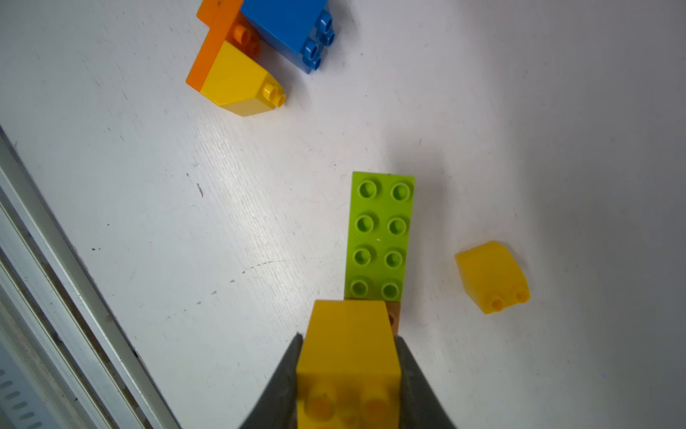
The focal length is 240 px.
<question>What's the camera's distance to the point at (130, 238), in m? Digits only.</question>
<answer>0.191</answer>
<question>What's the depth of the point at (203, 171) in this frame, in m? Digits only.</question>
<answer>0.180</answer>
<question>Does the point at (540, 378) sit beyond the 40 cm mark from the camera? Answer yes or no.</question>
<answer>no</answer>
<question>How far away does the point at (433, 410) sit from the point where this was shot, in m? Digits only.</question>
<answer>0.062</answer>
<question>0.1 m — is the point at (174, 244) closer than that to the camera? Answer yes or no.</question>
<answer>no</answer>
